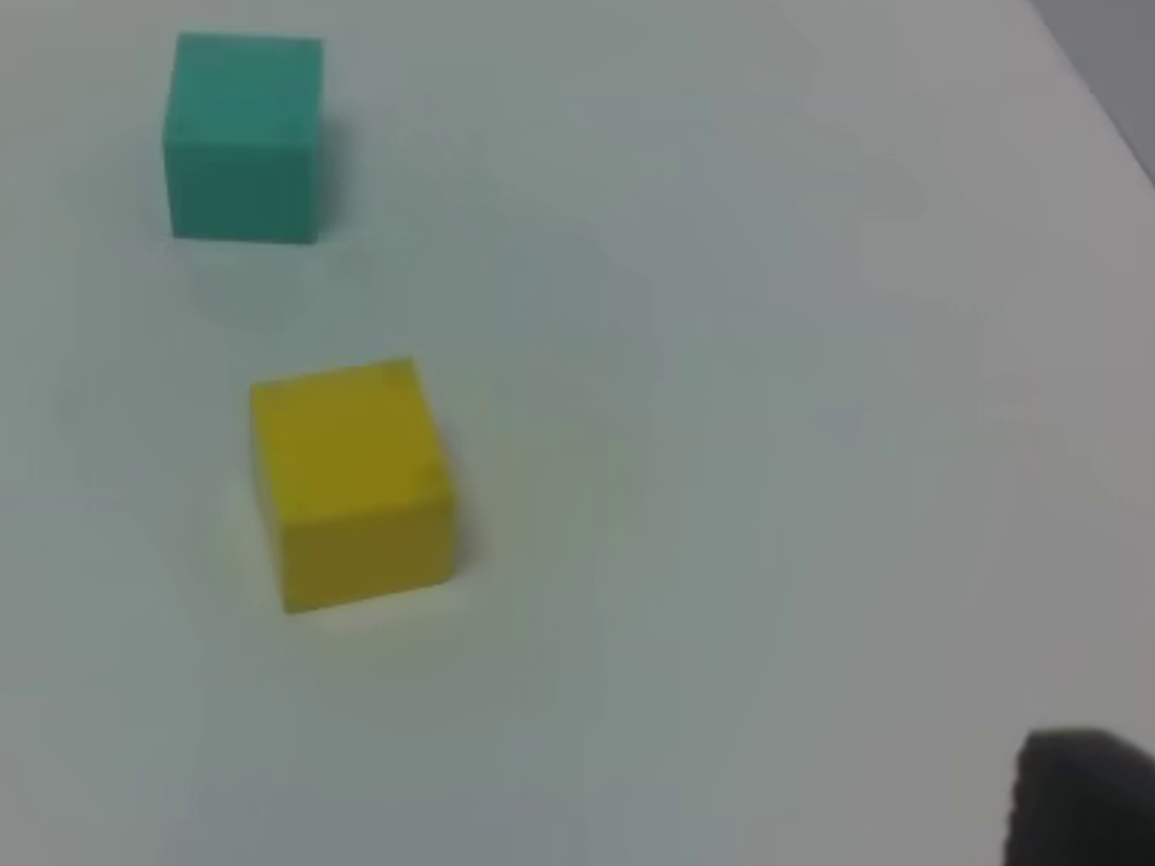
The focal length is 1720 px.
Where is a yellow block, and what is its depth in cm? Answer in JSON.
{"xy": [353, 481], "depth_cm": 39.6}
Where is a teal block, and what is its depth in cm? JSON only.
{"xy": [248, 137], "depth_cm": 47.0}
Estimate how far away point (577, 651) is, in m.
0.412
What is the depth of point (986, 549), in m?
0.433
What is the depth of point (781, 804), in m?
0.388
